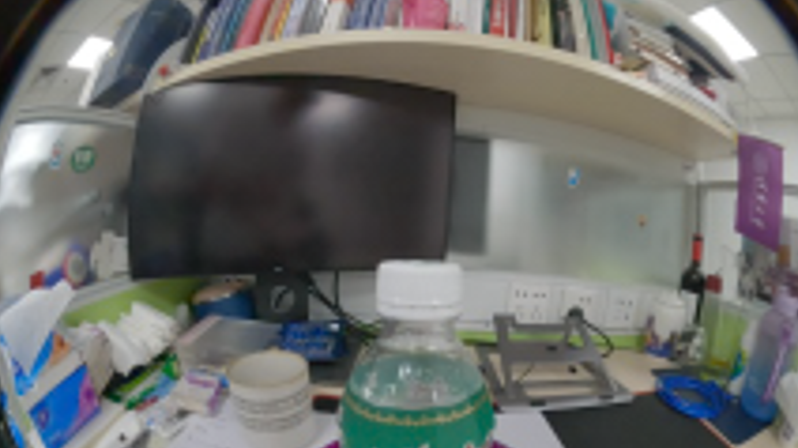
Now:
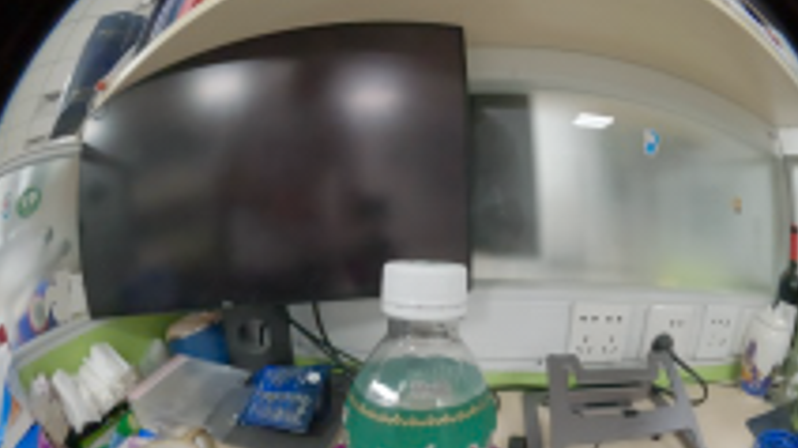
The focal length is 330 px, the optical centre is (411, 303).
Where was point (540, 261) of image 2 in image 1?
[487, 255]
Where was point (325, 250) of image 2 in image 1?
[353, 236]
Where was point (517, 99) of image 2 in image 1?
[479, 142]
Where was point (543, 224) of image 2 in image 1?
[491, 229]
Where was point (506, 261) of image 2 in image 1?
[464, 254]
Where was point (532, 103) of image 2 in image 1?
[490, 146]
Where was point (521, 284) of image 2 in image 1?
[474, 269]
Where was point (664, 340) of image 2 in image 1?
[576, 310]
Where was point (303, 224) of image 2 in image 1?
[339, 217]
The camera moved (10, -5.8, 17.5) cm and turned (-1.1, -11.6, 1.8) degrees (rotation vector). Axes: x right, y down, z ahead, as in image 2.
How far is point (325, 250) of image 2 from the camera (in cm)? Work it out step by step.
In image 1: (353, 236)
Lens distortion: small
With the camera's turn undone = (353, 236) rotated by (1.1, 11.6, -1.8) degrees = (418, 231)
Disparity in x = 418 − 325 = 93 px
Pixels from centre = 418 − 411 = 7 px
Depth = (focal length × move right − pixels from centre × move ahead) / disparity = (330 × 10 − 7 × 17.5) / 93 = (3300 − 122.5) / 93 = 3177.5 / 93 = 34.2 cm
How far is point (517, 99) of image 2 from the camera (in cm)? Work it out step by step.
In image 1: (479, 142)
Lens distortion: too large to triangulate
Estimated depth ≈ 35.6 cm
